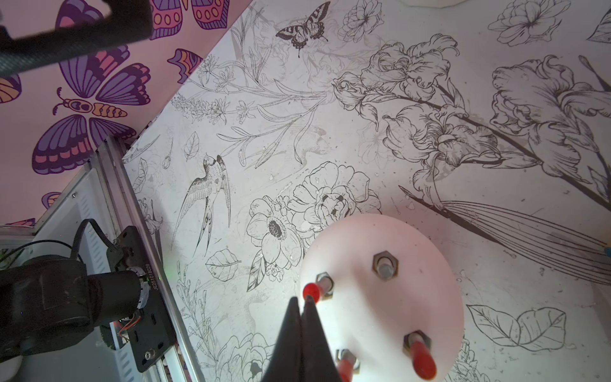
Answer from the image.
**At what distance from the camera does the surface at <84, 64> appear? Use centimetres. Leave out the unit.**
35.4

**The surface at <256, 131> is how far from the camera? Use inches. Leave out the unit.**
12.6

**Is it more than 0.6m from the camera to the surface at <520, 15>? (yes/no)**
no

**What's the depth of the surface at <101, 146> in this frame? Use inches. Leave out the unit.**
18.0

